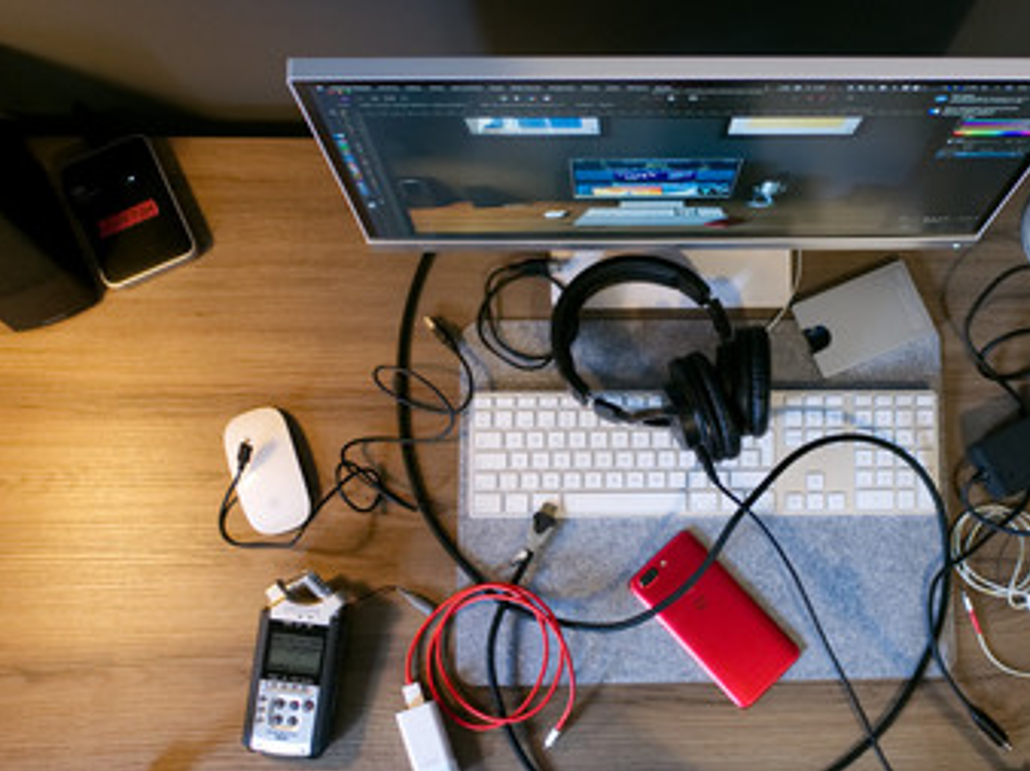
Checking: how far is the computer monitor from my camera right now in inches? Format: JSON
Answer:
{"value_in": 32.6}
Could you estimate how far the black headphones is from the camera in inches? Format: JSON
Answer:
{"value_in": 35.5}
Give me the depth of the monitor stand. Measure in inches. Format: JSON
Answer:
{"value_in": 40.8}
